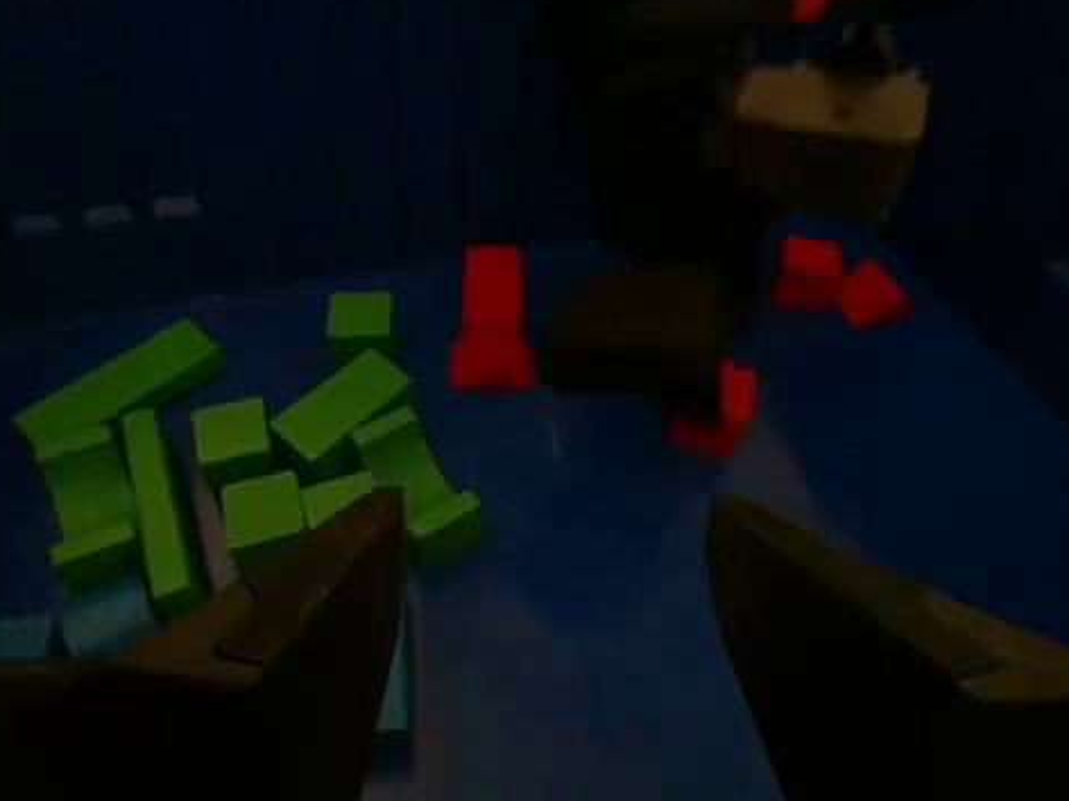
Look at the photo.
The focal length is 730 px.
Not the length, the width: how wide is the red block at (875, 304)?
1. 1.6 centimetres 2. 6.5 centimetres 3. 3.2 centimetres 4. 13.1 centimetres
3.
